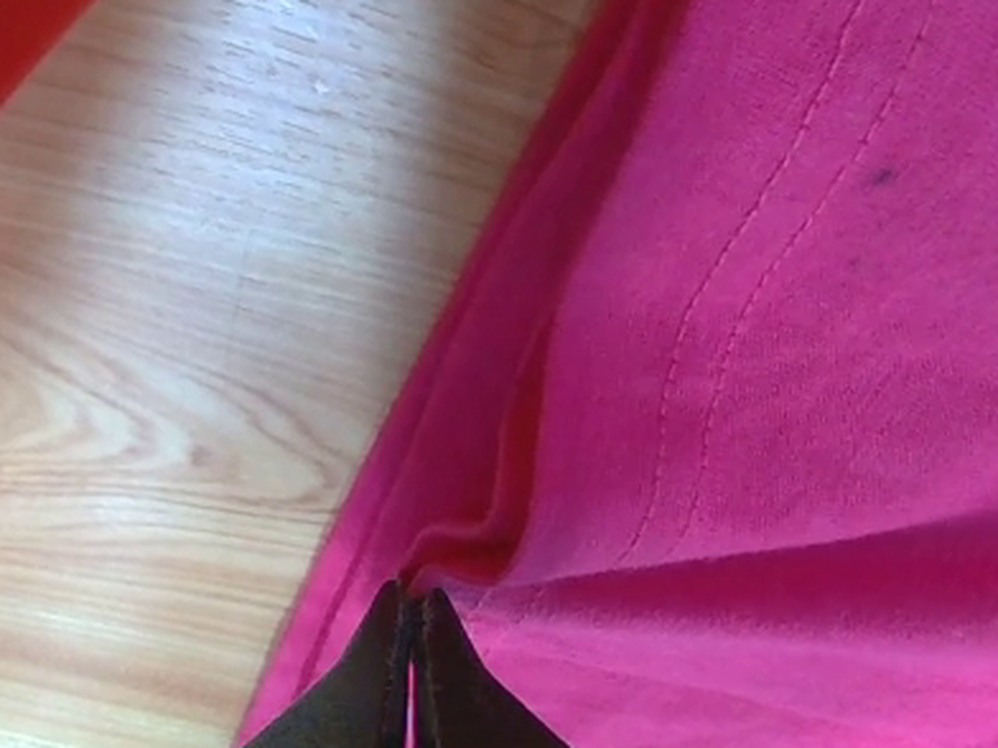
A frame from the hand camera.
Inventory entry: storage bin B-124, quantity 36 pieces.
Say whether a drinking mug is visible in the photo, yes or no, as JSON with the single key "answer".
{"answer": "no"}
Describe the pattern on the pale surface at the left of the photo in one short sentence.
It has a wood-grain pattern with wavy streaks.
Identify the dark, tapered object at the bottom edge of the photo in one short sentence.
It is the pair of gripper jaws.
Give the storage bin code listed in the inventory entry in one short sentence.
The storage bin code is B-124.
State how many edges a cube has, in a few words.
Twelve edges.
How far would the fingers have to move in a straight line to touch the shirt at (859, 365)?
70 mm
